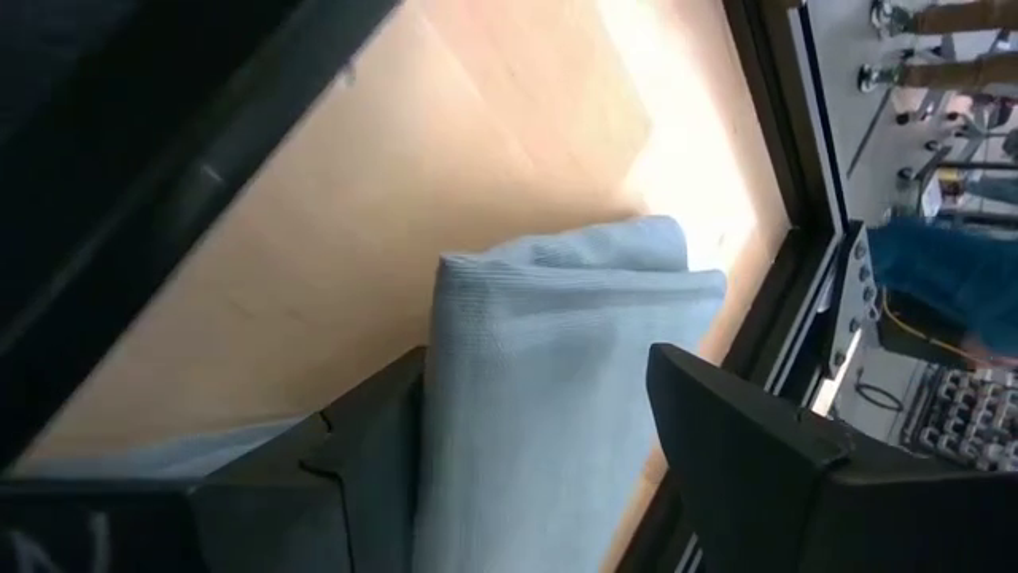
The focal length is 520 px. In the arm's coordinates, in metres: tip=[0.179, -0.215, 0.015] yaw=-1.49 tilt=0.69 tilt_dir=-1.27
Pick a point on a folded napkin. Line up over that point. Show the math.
Folded napkin: at (541, 382)
Where the gripper would land: (544, 371)
Offset right in the image ≈ 0.000 m
Offset up in the image ≈ -0.002 m
Image right, in the arm's axes = (cos(yaw), sin(yaw)) = (cos(-1.49), sin(-1.49)) = (0.081, -0.997)
Image up, in the arm's axes = (-sin(yaw), cos(yaw)) = (0.997, 0.081)
Move = offset right · image right + offset up · image up = 0.000 · (0.081, -0.997) + (-0.002) · (0.997, 0.081) = (-0.002, 0.000) m
Target = tip + move = (0.179, -0.215) + (-0.002, 0.000) = (0.177, -0.215) m
Distance to move = √((-0.002)² + 0.000²) = 0.002 m
Lined up already (within 0.02 m)? 0.002 < 0.02, so yes
